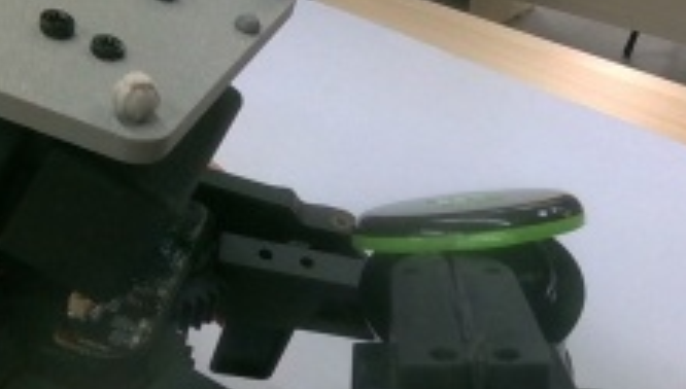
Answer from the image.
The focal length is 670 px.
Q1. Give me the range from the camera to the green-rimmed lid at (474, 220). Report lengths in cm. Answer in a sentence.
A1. I'd estimate 13.1 cm.

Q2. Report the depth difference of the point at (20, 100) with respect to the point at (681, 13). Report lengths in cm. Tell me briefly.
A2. Just about -126.2 cm.

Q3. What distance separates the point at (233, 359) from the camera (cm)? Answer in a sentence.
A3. Its depth is about 17.8 cm.

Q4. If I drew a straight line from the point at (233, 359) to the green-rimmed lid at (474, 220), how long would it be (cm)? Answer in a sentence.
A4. My estimate is 8.2 cm.

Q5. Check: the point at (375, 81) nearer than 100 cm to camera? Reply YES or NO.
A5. YES

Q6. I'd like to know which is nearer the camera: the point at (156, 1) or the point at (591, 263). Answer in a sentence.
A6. It's the point at (156, 1).

